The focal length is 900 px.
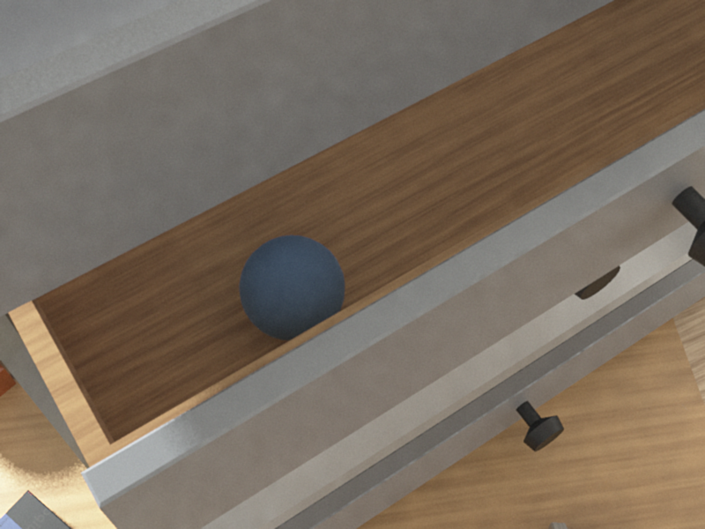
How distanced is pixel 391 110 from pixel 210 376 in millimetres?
125

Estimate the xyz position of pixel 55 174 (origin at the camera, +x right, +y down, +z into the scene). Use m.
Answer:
(-0.074, -0.022, 0.224)

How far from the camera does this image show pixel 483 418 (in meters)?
0.549

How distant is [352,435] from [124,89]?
0.430 m

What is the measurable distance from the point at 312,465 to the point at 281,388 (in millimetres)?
350

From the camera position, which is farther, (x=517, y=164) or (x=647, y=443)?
(x=647, y=443)

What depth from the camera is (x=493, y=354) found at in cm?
64.3

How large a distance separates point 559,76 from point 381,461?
0.245m

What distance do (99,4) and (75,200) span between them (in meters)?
0.110

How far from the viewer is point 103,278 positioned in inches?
14.31

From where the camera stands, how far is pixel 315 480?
1.956 ft

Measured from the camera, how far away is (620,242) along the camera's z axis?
347 millimetres

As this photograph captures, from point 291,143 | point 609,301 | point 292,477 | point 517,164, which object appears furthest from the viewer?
point 609,301

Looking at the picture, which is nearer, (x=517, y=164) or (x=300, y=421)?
(x=300, y=421)

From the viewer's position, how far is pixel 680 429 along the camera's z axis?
2.084 feet

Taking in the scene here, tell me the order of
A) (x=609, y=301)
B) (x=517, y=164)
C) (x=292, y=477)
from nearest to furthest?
1. (x=517, y=164)
2. (x=292, y=477)
3. (x=609, y=301)

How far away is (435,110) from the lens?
0.409 metres

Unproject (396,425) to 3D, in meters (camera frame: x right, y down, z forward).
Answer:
(0.030, 0.110, 0.616)

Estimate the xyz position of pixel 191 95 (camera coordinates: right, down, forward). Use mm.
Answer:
(-41, -43, 231)

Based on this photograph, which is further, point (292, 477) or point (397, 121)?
point (292, 477)

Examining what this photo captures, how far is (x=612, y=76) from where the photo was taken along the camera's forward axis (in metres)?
0.421

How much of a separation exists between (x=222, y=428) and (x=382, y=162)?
0.561 ft

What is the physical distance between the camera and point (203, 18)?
21.7 centimetres
